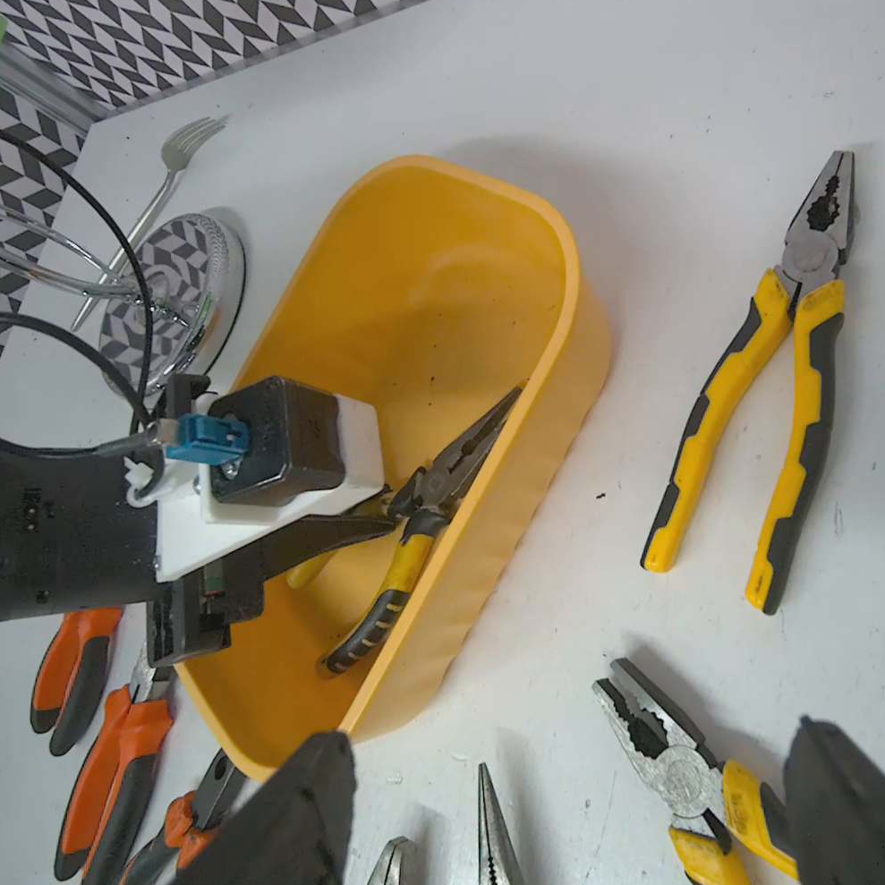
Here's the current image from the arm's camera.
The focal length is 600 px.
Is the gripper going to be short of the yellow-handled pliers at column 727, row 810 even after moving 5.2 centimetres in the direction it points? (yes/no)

yes

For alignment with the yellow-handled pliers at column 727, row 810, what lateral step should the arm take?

right: 6.8 centimetres

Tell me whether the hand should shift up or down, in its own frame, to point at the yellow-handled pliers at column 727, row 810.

down

